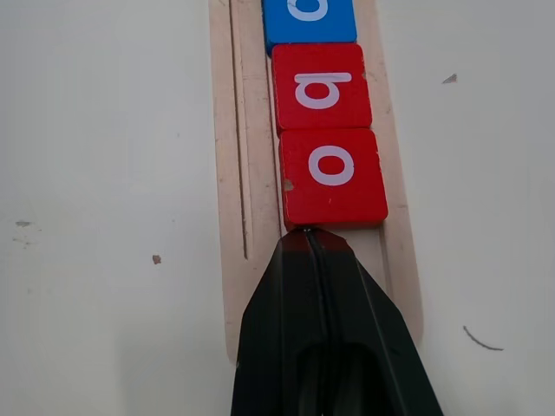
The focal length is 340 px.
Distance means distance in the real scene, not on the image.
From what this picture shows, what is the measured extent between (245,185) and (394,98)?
0.059m

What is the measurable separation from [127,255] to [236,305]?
0.117ft

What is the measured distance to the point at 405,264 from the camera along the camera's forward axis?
0.329ft

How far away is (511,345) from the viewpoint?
0.336ft

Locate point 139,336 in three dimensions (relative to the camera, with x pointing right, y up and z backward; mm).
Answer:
(-38, -36, -96)

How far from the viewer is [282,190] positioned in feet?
0.312

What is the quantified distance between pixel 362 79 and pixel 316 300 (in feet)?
0.226

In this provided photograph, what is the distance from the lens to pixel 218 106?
102 millimetres

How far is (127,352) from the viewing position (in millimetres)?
95

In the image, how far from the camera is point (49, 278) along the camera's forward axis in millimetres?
97

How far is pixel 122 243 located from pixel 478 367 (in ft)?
0.367

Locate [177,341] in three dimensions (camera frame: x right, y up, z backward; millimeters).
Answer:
(-27, -38, -96)

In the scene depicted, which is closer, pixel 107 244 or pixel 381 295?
pixel 381 295

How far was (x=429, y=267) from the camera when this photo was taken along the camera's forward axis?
10.4 centimetres

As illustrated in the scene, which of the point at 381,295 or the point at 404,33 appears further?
the point at 404,33

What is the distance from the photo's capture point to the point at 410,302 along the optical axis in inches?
3.88

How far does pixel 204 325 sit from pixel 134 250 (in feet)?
0.098

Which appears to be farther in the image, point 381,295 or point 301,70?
point 301,70

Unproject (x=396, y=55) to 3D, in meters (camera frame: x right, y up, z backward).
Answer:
(0.042, 0.052, -0.116)

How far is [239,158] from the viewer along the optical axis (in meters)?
0.100

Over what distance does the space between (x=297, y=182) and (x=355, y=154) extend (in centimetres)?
1.9
